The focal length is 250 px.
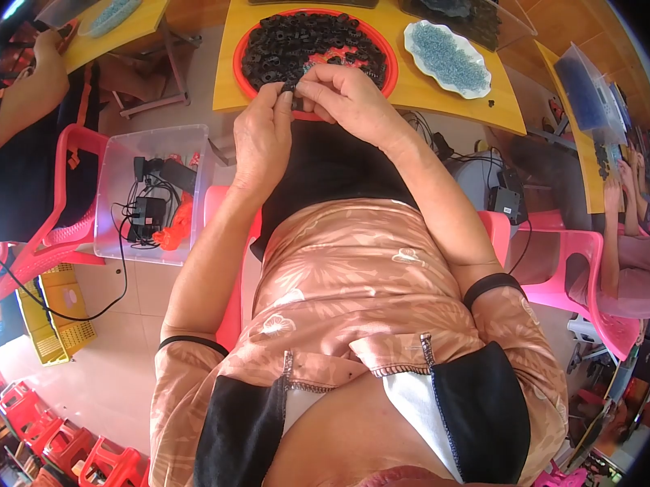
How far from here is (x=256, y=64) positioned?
276 millimetres

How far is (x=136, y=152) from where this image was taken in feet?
1.67

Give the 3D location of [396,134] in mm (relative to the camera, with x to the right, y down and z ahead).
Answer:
(71, -106, 223)

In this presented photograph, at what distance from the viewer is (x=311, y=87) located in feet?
0.76

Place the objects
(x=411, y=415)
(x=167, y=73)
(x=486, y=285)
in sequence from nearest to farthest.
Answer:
(x=411, y=415), (x=486, y=285), (x=167, y=73)

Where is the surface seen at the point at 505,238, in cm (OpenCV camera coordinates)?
(31.0, -0.9, 35.2)

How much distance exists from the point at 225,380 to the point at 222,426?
1.80 inches

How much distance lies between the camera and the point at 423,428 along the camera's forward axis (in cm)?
13.2

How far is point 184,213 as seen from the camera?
1.729 feet

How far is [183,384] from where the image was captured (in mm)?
191

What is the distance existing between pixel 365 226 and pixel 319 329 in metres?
0.14

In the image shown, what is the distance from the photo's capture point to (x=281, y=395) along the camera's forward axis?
162 mm

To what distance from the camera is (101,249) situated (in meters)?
0.43

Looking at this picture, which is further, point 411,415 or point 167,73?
point 167,73

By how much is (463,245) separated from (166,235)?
571 mm

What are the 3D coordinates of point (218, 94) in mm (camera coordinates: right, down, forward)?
(-155, -224, 302)

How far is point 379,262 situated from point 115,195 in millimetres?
677

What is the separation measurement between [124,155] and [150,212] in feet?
0.61

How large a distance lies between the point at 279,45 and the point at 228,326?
16.64 inches

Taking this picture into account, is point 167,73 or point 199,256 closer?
point 199,256

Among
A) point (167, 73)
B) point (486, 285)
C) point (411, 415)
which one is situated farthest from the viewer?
point (167, 73)

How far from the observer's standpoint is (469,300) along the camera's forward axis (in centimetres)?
24.5
